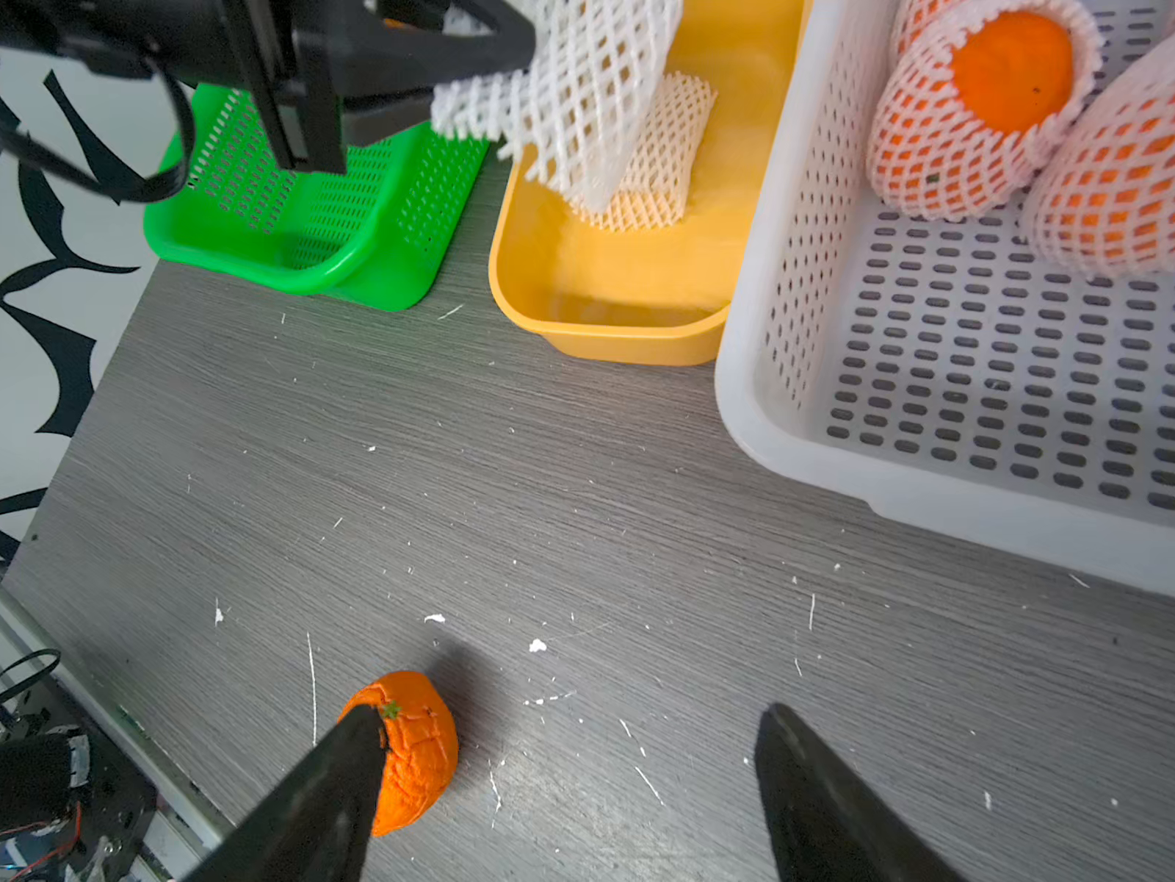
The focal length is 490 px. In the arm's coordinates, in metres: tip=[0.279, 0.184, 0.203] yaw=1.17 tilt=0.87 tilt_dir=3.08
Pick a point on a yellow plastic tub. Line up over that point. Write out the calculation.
Yellow plastic tub: at (615, 295)
Where the gripper would land: (712, 668)
Error right in the image ~ -0.044 m
Error up in the image ~ 0.217 m
Image right, in the arm's axes = (cos(yaw), sin(yaw)) = (cos(1.17), sin(1.17)) = (0.390, 0.921)
Image up, in the arm's axes = (-sin(yaw), cos(yaw)) = (-0.921, 0.390)
Move = error right * image right + error up * image up = -0.044 * (0.390, 0.921) + 0.217 * (-0.921, 0.390) = (-0.217, 0.044) m
Goal = tip + move = (0.279, 0.184) + (-0.217, 0.044) = (0.062, 0.228) m
Length of the move = sqrt((-0.217)**2 + 0.044**2) = 0.221 m
Lined up to begin with (within 0.02 m)? 0.221 >= 0.02, so no
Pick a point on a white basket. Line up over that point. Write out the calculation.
White basket: at (1055, 417)
Where the gripper would land: (712, 668)
Error right in the image ~ 0.167 m
Error up in the image ~ 0.106 m
Image right, in the arm's axes = (cos(yaw), sin(yaw)) = (cos(1.17), sin(1.17)) = (0.390, 0.921)
Image up, in the arm's axes = (-sin(yaw), cos(yaw)) = (-0.921, 0.390)
Move = error right * image right + error up * image up = 0.167 * (0.390, 0.921) + 0.106 * (-0.921, 0.390) = (-0.032, 0.195) m
Goal = tip + move = (0.279, 0.184) + (-0.032, 0.195) = (0.247, 0.379) m
Length of the move = sqrt((-0.032)**2 + 0.195**2) = 0.198 m
Lined up to begin with (within 0.02 m)? 0.198 >= 0.02, so no
